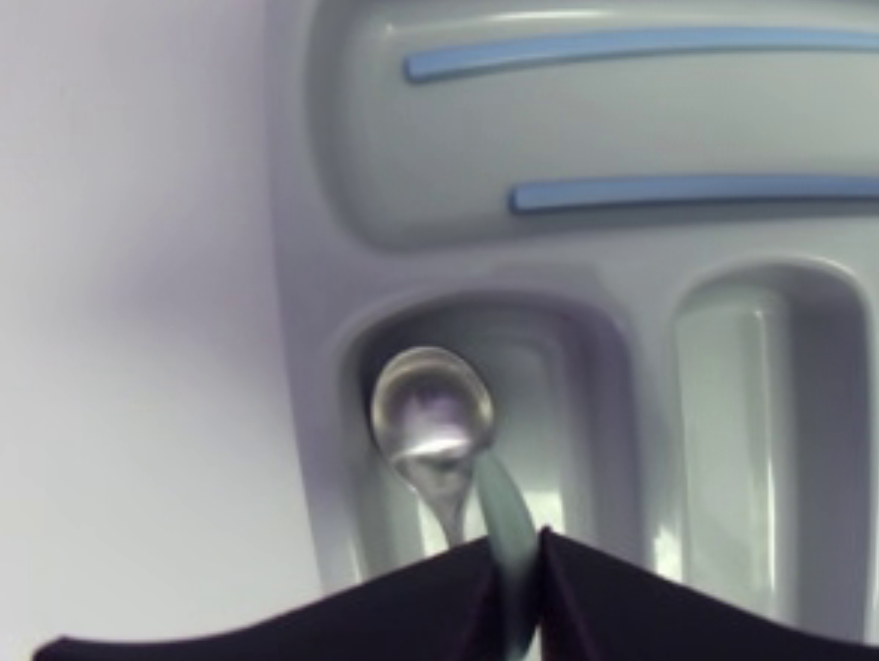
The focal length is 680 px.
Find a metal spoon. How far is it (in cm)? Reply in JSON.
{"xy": [429, 408], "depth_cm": 14.3}
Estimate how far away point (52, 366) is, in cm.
15.4
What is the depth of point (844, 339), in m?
0.13
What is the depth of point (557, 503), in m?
0.16
